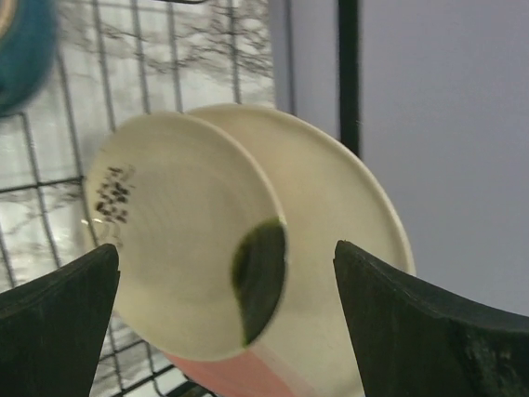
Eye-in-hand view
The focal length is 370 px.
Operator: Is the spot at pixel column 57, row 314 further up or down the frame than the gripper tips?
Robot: down
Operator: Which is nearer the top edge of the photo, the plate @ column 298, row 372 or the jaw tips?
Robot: the jaw tips
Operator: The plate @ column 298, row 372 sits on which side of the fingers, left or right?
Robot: right
